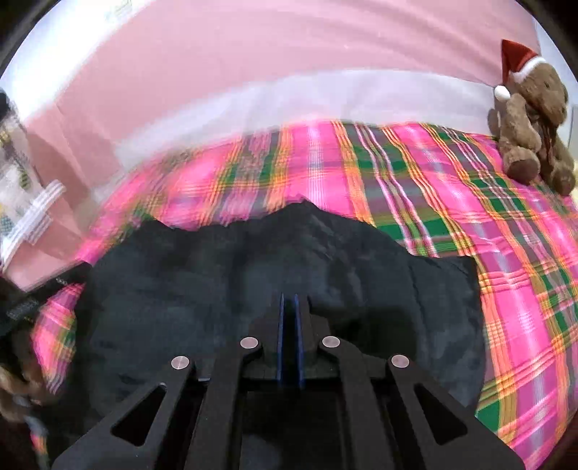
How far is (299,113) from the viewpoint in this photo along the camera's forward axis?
0.548 meters

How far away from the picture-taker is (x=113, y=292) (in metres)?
0.178

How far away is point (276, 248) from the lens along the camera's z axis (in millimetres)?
182

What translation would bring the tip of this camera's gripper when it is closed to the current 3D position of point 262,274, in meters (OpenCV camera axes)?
(-0.020, -0.013, 0.037)

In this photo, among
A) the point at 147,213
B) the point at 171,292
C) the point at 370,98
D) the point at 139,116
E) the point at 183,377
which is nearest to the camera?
the point at 183,377

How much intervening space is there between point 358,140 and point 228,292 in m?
0.478

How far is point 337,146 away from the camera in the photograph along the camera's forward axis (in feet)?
1.510

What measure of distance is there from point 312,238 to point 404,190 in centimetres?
25.6

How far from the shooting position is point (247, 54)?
0.427m

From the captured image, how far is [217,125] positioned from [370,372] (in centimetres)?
70.6

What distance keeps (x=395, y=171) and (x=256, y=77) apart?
0.438 metres

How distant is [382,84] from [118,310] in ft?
2.298

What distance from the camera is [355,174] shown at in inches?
15.15

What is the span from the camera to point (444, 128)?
461 mm

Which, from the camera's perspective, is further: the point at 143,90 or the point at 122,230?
the point at 143,90

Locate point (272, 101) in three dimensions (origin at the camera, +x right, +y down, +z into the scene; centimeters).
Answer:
(-4.1, -39.2, 52.9)

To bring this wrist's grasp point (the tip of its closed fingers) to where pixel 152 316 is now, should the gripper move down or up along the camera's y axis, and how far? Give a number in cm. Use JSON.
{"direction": "down", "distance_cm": 2.5}

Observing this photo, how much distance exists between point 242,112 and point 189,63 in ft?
0.785

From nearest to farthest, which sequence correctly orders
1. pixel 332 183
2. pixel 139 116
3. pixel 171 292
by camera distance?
pixel 171 292 < pixel 332 183 < pixel 139 116

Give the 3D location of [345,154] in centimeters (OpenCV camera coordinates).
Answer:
(12.4, -18.8, 43.4)

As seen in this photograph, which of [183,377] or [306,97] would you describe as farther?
[306,97]

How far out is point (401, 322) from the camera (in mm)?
128

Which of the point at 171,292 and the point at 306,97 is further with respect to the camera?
the point at 306,97

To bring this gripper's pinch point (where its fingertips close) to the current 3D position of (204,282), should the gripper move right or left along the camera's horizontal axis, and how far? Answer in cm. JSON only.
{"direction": "left", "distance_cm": 6.9}

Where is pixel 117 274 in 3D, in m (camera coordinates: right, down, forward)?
(-0.190, 0.036, 0.196)

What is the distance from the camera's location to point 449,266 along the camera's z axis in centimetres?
15.7

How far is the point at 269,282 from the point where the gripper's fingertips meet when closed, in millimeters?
33
